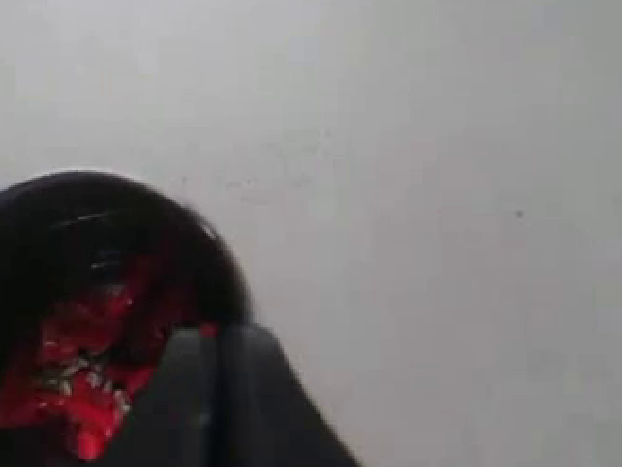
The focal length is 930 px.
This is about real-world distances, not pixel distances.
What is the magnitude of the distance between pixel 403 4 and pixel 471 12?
2.0 cm

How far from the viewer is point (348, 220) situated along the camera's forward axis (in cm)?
25.7

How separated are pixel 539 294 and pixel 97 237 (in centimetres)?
12.0

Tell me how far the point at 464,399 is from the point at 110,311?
0.096 meters

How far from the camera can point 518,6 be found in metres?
0.275

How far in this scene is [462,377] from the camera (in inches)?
9.89

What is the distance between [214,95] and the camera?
0.859 ft

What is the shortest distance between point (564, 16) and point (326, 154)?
8.2 centimetres

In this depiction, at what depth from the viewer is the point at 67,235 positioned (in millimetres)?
201

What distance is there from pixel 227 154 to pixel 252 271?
0.111 ft

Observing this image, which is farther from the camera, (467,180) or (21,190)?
(467,180)

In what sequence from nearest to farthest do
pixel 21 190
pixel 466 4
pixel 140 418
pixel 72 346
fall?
pixel 140 418 → pixel 21 190 → pixel 72 346 → pixel 466 4

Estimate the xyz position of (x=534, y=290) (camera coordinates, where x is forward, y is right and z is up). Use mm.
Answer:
(257, 59, -15)

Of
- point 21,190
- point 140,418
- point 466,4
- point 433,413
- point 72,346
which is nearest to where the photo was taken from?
point 140,418

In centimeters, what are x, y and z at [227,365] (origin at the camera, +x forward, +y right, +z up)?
(10.5, -0.9, -1.5)

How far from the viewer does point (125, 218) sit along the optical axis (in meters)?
0.196

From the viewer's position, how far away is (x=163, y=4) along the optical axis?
0.267 m

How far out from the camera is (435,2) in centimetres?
27.3

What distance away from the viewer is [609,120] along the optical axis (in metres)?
0.270

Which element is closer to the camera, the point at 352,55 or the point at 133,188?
the point at 133,188

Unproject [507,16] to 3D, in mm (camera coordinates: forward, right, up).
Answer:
(274, 57, 64)

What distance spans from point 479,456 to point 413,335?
0.109 ft

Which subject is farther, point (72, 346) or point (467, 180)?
point (467, 180)
